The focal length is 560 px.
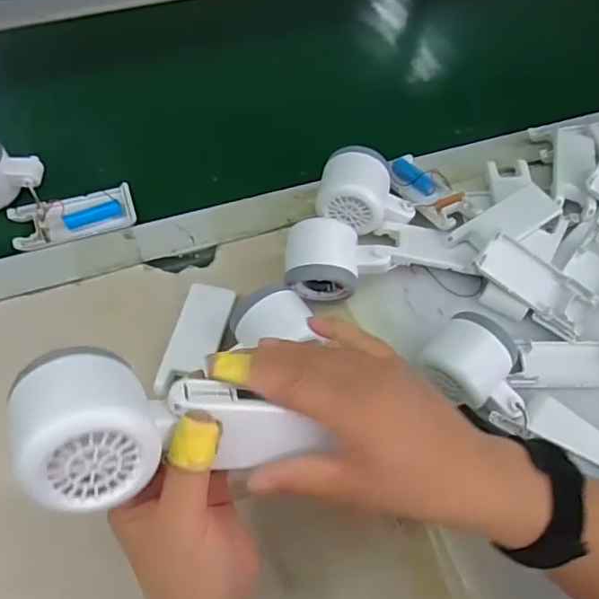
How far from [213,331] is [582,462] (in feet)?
0.96

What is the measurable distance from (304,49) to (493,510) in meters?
0.53

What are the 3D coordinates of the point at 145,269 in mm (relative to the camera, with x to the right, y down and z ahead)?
(-132, -25, 490)

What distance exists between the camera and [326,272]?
17.60 inches

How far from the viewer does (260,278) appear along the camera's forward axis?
18.76 inches

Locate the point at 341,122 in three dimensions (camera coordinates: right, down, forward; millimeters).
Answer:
(46, -192, 630)

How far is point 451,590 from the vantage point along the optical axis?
37.6cm

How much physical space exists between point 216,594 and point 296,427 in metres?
0.09

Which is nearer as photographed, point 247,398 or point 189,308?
point 247,398

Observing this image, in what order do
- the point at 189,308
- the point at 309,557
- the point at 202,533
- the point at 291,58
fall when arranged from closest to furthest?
the point at 202,533, the point at 309,557, the point at 189,308, the point at 291,58

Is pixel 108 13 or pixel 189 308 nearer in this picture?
pixel 189 308

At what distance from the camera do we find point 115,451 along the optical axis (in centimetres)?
23.5

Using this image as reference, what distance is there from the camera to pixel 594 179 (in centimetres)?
48.8

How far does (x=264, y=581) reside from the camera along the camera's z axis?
37.5cm

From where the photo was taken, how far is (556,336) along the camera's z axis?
0.45 meters

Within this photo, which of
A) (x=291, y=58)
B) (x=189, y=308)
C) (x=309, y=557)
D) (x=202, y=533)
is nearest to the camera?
(x=202, y=533)

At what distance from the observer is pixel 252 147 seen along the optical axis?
0.67 m

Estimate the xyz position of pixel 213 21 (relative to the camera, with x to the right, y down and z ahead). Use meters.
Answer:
(-0.095, -0.308, 0.653)

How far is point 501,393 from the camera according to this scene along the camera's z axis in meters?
0.41

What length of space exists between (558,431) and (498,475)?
6.58 inches

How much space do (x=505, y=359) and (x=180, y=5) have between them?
0.52m

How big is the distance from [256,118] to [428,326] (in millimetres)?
338

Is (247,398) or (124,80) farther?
(124,80)
